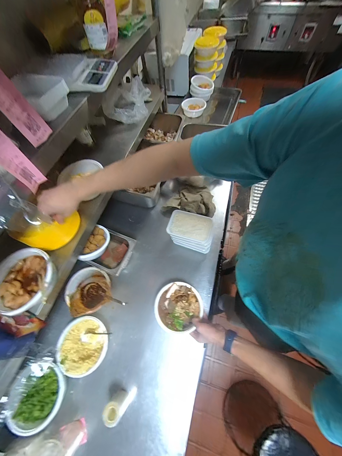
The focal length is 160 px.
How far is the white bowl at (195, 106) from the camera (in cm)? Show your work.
Endpoints: (180, 106), (206, 106)
True size ≈ 17.8 cm
Size in pixels = 206 − 180 = 26 px
Depth = focal length × true size / size in pixels = 160 × 17.8 / 26 = 109.5 cm
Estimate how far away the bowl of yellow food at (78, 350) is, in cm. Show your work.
Endpoints: (81, 316), (81, 377)
True size ≈ 22.0 cm
Size in pixels = 377 − 316 = 61 px
Depth = focal length × true size / size in pixels = 160 × 22.0 / 61 = 57.7 cm
